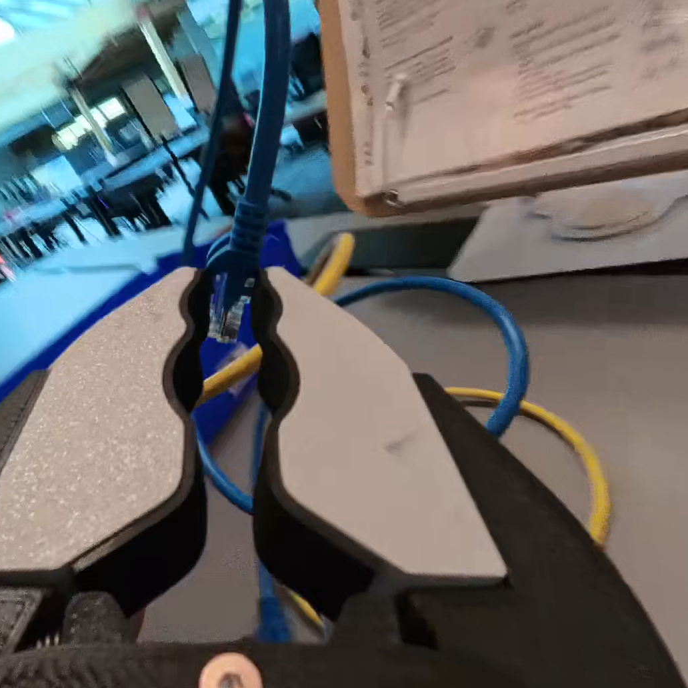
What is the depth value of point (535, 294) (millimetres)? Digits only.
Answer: 445
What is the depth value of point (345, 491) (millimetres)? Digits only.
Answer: 76
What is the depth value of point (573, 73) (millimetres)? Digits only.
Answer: 353
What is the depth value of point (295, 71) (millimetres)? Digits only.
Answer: 4451
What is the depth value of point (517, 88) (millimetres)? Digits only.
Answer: 373
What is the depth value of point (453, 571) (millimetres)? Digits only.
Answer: 70
